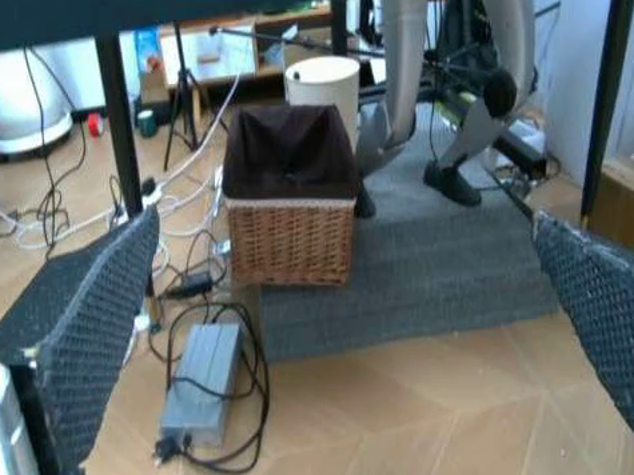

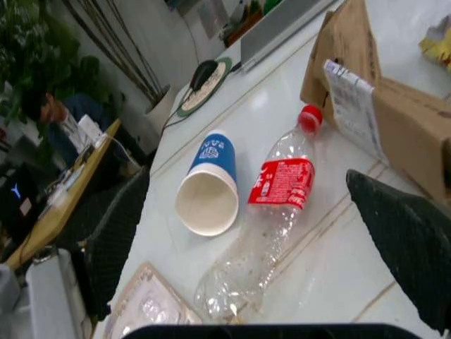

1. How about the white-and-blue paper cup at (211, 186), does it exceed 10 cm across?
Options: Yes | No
No
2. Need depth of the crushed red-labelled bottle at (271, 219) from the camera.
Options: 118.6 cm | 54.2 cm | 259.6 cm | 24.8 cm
24.8 cm
